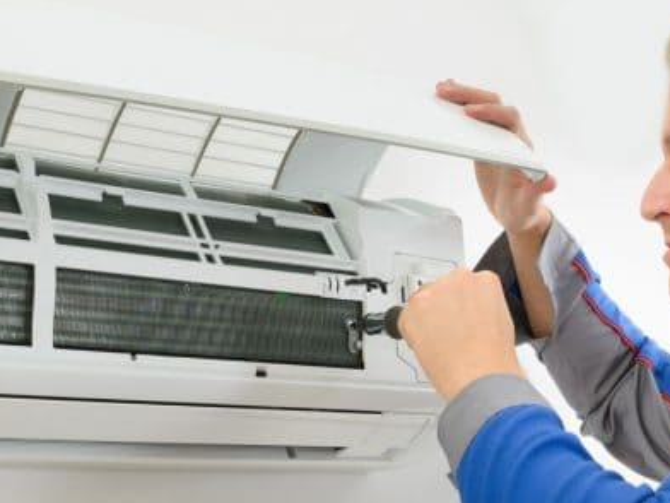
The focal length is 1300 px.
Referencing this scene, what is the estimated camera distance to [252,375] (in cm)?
148

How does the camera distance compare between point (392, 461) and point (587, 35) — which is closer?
point (392, 461)

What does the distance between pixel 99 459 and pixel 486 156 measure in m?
0.56

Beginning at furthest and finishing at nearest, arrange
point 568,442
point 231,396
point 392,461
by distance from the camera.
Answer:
1. point 392,461
2. point 231,396
3. point 568,442

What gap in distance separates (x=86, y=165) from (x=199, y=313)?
230mm

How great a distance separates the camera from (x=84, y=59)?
1190 millimetres

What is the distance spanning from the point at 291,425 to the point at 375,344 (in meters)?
0.14

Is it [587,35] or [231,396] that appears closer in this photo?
[231,396]

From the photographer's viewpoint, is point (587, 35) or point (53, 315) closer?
point (53, 315)

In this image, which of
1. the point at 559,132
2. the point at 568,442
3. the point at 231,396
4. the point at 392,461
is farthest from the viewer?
the point at 559,132

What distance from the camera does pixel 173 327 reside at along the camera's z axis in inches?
56.4

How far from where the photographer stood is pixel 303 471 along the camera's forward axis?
5.84 feet

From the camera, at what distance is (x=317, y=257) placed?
1.59 metres

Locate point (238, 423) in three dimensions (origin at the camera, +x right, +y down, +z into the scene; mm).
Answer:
(-115, 204, 1524)

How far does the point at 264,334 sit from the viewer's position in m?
1.50

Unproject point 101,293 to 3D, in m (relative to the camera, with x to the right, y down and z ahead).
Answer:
(-0.25, 0.05, 1.38)

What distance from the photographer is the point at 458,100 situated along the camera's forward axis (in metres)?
1.68

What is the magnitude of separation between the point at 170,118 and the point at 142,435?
1.20 feet

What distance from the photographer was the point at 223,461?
160 cm

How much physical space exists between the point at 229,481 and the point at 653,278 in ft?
2.98

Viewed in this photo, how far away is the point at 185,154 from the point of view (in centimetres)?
158

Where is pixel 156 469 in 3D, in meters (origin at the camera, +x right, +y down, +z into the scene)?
(-0.23, 0.28, 1.65)

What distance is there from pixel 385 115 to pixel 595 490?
0.47 meters
